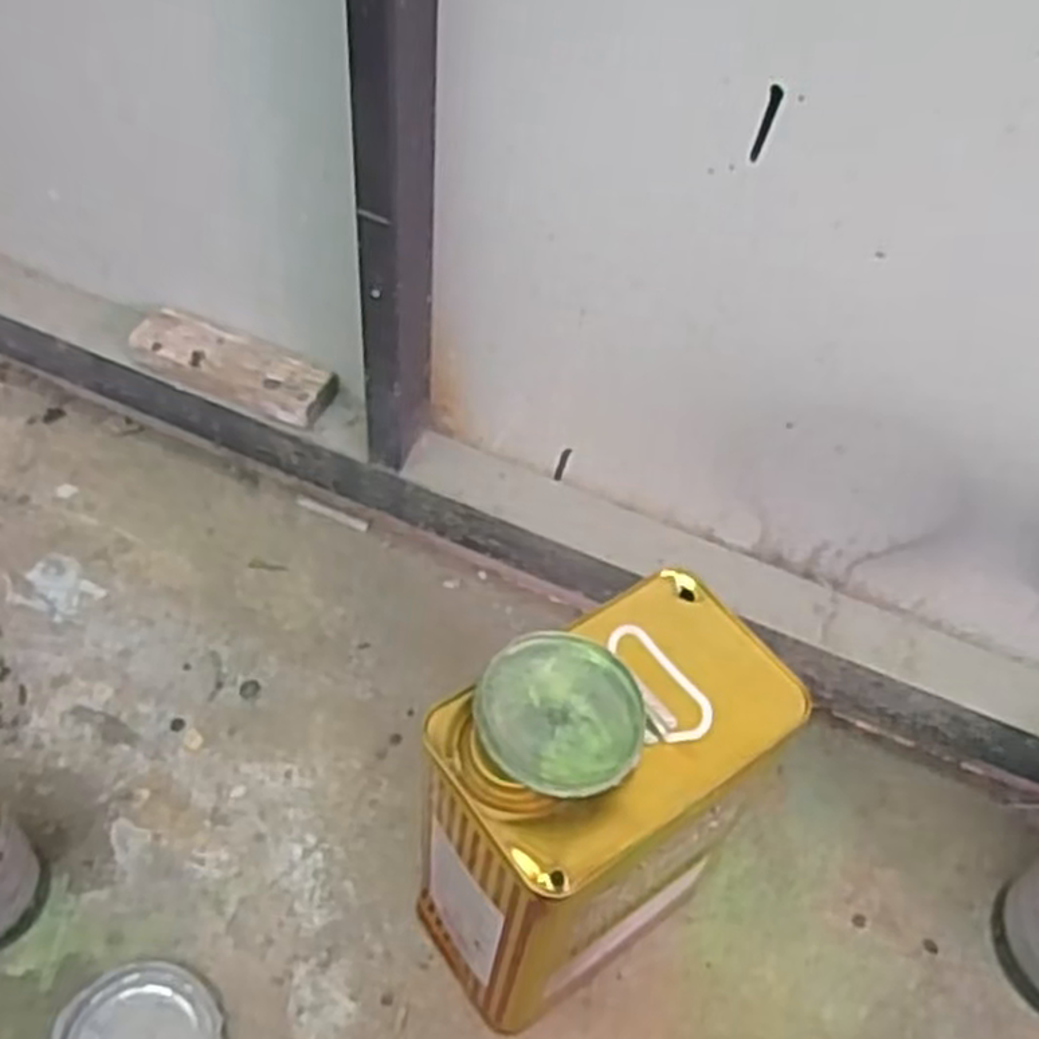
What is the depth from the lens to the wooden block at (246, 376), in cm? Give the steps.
Edge pixels: (133, 327), (330, 404)
Physical size across the line of sight: about 15.0 cm
Apparent size = sqrt((330 - 133)^2 + (404 - 327)^2) = 212 px
Focal length: about 1050 px
Distance = focal length * physical size / apparent size = 1050 * 15.0 / 212 = 74.3 cm
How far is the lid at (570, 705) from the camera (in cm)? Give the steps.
Edge pixels: (471, 712), (647, 712)
Physical size across the line of sight: about 8.1 cm
Apparent size = 647 - 471 = 176 px
Distance = focal length * physical size / apparent size = 1050 * 8.1 / 176 = 48.3 cm
